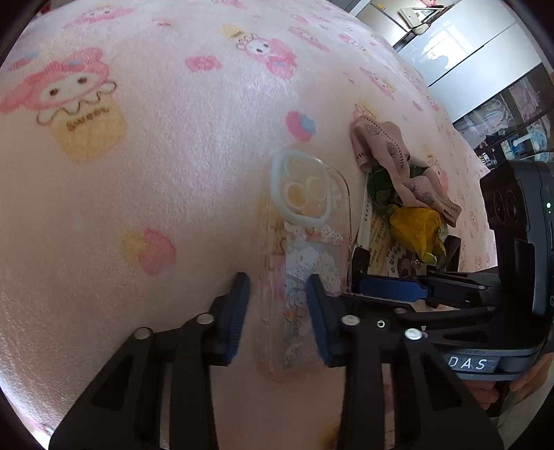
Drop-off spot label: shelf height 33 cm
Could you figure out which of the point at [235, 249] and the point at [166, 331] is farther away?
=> the point at [235, 249]
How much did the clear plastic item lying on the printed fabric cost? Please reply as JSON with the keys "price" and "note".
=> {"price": null, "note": "The price can't be told from the photo."}
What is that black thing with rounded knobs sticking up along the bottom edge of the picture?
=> Part of the gripper
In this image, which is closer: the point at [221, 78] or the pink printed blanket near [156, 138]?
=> the pink printed blanket near [156, 138]
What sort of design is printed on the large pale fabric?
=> Pink cartoon characters
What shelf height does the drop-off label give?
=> 33 cm
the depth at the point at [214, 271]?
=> 3.8 inches
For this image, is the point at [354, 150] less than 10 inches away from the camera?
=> yep
